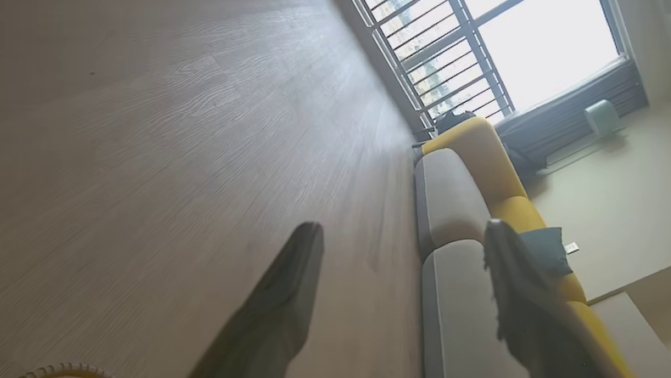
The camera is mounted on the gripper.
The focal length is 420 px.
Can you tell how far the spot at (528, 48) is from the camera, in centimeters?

364.4 cm

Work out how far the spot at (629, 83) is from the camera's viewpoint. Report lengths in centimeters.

342.5 cm

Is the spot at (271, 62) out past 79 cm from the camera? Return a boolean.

true

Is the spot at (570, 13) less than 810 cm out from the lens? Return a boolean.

true

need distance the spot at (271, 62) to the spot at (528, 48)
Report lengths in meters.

2.969 m

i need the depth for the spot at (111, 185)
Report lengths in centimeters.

76.2 cm

